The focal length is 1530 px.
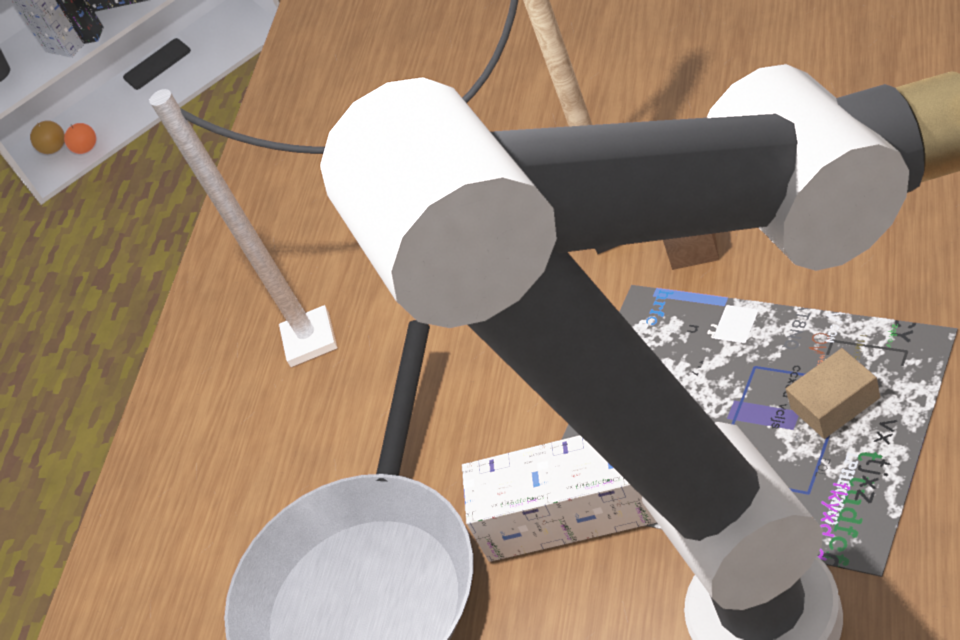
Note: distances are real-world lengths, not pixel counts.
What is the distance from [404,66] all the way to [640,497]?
78.1cm

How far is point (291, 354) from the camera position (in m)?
1.64

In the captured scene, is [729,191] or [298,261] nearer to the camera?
[729,191]

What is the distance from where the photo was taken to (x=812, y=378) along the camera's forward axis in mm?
1383

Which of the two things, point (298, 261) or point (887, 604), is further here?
point (298, 261)

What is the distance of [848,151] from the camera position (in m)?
0.95

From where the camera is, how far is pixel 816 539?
3.723ft

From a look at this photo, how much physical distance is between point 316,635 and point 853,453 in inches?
20.29

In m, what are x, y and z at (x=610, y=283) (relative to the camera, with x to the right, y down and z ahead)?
(0.135, -0.038, 1.580)

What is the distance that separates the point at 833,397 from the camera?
1363 mm

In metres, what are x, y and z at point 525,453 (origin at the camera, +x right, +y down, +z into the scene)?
(0.041, 0.121, 1.384)

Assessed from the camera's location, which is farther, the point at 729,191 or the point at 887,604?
the point at 887,604

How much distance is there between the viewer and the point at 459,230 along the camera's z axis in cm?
79.5

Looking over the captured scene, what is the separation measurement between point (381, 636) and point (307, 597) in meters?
0.09

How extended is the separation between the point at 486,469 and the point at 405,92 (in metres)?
0.60

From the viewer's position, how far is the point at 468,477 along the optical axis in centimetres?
138.7

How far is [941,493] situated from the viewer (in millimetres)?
1310

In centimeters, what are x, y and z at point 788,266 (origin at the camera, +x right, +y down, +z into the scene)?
(30.7, -5.3, 152.2)

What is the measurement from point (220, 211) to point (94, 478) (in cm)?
124.4

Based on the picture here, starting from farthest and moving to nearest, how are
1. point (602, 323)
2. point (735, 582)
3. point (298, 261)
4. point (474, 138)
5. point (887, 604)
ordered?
point (298, 261) → point (887, 604) → point (735, 582) → point (602, 323) → point (474, 138)

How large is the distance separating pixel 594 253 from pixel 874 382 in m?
0.36

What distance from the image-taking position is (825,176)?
95.8 centimetres

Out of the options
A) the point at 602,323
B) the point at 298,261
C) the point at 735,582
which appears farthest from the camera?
the point at 298,261
